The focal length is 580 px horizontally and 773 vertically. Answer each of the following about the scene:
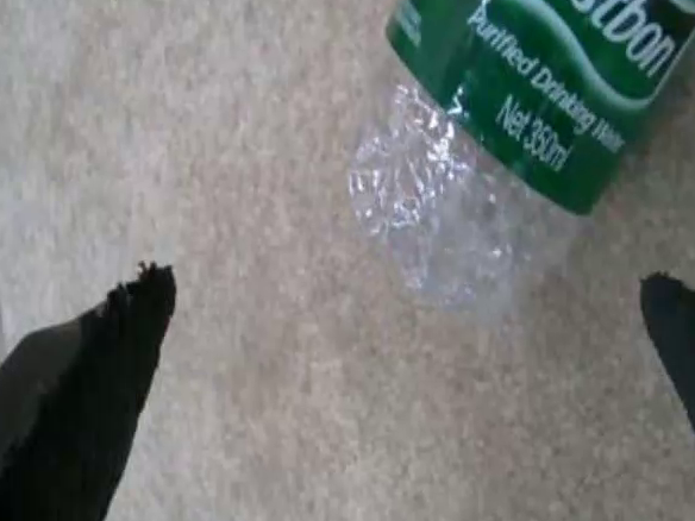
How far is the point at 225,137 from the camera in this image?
0.28 metres

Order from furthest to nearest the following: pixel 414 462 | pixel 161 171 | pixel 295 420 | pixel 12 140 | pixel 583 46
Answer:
pixel 12 140
pixel 161 171
pixel 295 420
pixel 414 462
pixel 583 46

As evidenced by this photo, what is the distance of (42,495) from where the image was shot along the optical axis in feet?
0.26

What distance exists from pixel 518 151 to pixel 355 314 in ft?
0.38

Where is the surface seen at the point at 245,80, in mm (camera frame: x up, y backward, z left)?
(61, -267, 46)

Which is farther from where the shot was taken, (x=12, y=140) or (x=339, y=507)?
(x=12, y=140)

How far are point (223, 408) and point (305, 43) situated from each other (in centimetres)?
13.9

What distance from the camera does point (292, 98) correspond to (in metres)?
0.25

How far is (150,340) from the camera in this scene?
0.12 metres

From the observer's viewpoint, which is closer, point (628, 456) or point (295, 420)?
point (628, 456)

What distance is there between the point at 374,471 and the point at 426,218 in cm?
11.3

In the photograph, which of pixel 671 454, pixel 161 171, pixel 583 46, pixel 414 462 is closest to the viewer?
pixel 583 46

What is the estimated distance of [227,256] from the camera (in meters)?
0.28

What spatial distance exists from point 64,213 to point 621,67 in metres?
0.36

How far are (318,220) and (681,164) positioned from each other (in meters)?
0.14

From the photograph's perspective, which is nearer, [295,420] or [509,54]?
[509,54]

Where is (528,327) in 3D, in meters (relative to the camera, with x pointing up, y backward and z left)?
(-0.016, -0.184, -0.058)

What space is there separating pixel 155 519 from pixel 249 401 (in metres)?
0.11

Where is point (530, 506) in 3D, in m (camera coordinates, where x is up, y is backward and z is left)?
(-0.061, -0.186, -0.060)

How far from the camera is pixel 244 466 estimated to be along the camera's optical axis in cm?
28.1

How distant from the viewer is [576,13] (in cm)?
11.6

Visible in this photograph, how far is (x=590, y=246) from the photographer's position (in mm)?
170

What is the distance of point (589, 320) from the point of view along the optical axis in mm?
171
